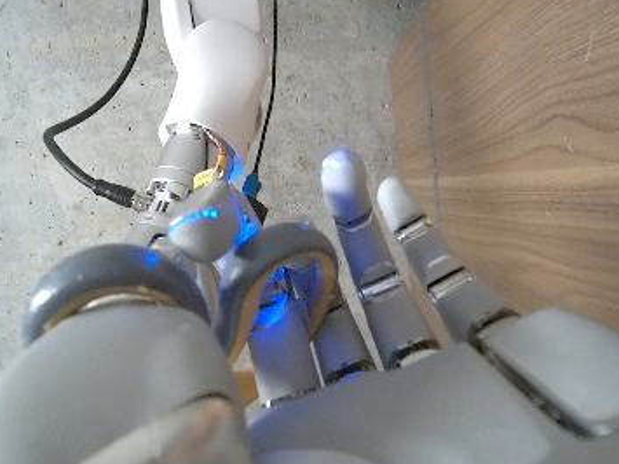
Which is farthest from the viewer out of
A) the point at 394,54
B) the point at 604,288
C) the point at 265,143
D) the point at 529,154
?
the point at 265,143

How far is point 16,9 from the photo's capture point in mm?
771

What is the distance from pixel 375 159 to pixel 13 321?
2.756 feet

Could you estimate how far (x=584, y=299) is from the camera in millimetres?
272

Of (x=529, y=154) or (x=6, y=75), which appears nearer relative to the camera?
(x=529, y=154)

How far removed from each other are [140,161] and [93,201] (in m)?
0.128

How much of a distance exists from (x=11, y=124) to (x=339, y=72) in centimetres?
65.8

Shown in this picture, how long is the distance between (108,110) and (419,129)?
1.947ft

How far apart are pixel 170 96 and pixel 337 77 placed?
1.072 ft

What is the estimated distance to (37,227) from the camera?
2.637 ft

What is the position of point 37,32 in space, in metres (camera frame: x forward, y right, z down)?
(0.774, -0.524, -0.348)

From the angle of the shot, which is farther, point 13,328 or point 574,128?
point 13,328

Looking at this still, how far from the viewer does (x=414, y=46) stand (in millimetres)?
595

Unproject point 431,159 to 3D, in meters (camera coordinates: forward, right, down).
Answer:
(0.573, 0.174, -0.092)

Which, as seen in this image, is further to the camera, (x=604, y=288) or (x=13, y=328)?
(x=13, y=328)

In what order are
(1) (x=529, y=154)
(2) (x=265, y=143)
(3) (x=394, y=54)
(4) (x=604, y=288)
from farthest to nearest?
(2) (x=265, y=143) > (3) (x=394, y=54) > (1) (x=529, y=154) > (4) (x=604, y=288)

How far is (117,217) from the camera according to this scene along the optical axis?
801 millimetres

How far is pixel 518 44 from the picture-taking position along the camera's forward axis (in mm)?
327

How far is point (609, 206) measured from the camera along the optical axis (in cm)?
24.3

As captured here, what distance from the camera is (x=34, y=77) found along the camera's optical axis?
78.0cm

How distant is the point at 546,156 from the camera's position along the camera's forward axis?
11.90 inches

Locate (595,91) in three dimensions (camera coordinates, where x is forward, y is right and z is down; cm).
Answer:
(24.9, 17.3, -7.7)

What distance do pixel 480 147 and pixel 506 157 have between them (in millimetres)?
52
